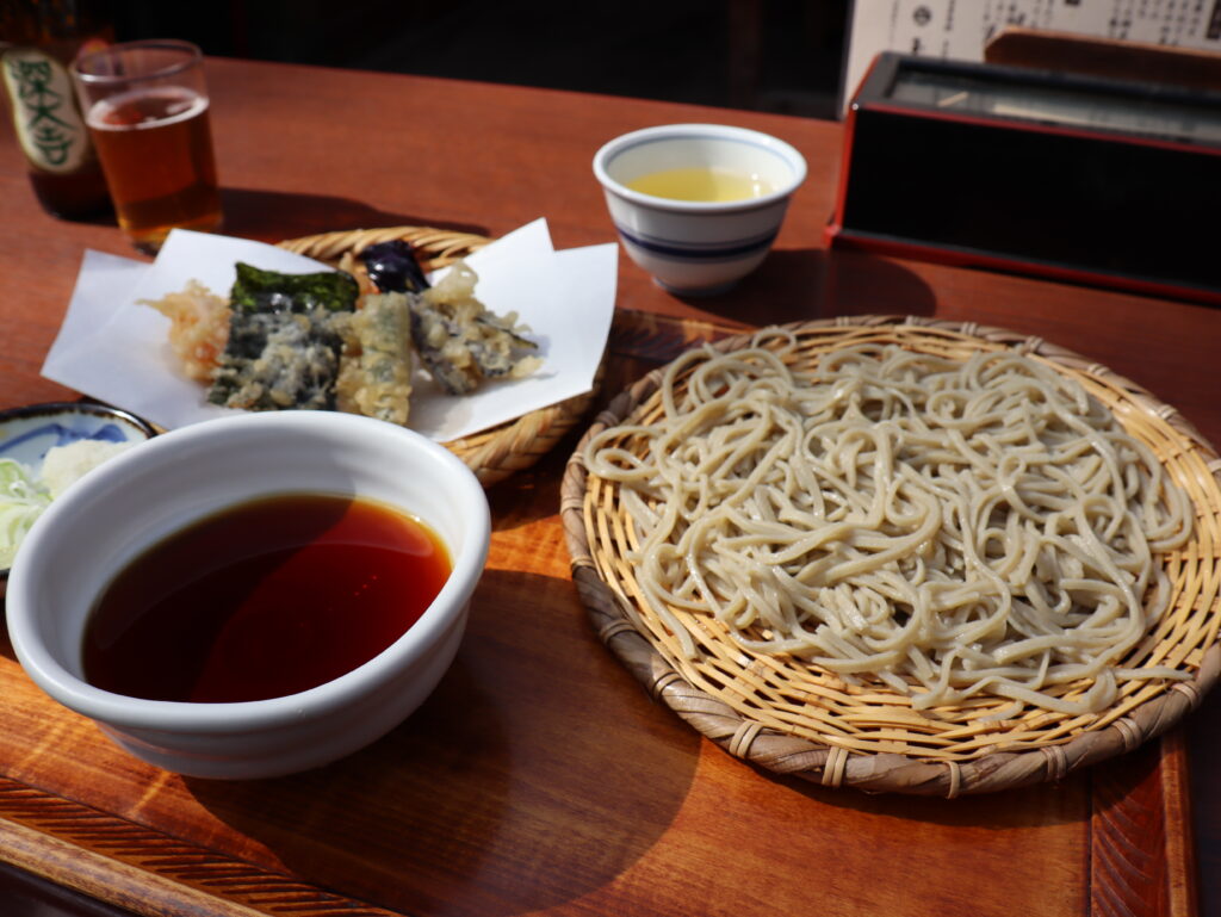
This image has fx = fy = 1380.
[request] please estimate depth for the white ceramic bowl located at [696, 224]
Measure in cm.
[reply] Estimated at 54.6 centimetres.
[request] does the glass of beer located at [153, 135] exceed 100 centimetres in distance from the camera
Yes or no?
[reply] No
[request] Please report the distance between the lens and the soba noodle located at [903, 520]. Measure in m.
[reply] 0.455 metres.
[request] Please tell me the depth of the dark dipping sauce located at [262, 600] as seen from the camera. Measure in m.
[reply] Close to 0.401 metres.
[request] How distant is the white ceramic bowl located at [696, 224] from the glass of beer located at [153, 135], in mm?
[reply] approx 235 millimetres
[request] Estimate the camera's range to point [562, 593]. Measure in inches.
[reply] It's 17.6 inches away.
